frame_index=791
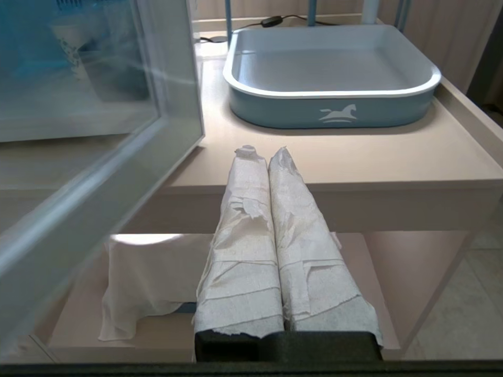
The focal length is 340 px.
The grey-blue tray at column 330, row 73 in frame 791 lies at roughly 0.69 m from the camera.
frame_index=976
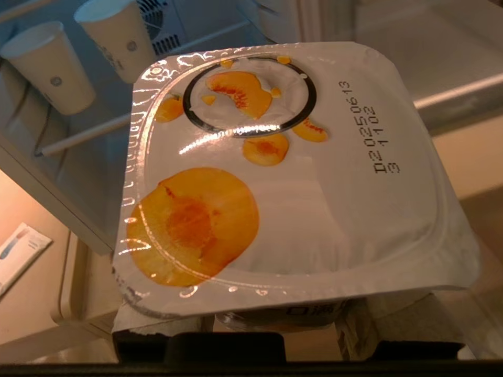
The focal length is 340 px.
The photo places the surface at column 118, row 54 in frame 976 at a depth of 0.39 m.
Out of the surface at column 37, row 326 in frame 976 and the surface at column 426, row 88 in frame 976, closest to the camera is the surface at column 37, row 326 in frame 976.
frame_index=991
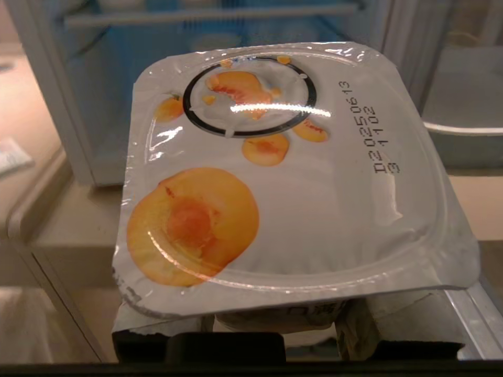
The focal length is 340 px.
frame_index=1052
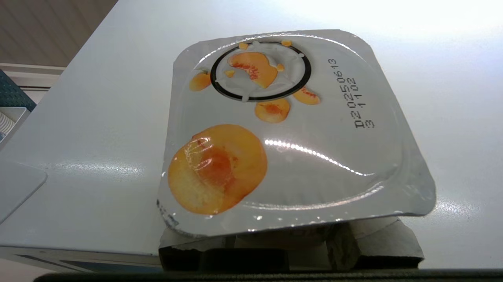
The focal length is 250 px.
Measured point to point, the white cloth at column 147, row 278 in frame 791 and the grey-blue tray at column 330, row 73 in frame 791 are 0.58 m apart.
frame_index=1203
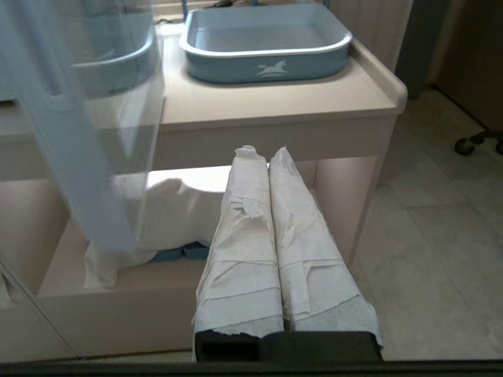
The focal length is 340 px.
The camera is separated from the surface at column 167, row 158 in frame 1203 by 0.60 m.
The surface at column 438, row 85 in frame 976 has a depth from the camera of 0.60 m.
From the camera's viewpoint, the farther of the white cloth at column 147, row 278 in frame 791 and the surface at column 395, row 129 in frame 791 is the white cloth at column 147, row 278 in frame 791.
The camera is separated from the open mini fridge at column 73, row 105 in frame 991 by 0.37 m.
